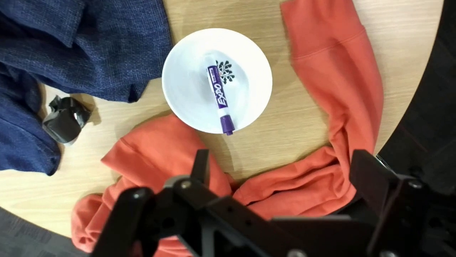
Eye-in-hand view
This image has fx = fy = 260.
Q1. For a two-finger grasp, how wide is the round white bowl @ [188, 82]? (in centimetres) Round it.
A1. 15 cm

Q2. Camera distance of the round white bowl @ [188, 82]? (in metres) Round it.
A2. 0.40 m

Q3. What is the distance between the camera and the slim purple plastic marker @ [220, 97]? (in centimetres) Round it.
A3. 38 cm

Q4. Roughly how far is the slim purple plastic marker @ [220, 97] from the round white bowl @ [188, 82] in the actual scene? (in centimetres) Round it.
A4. 6 cm

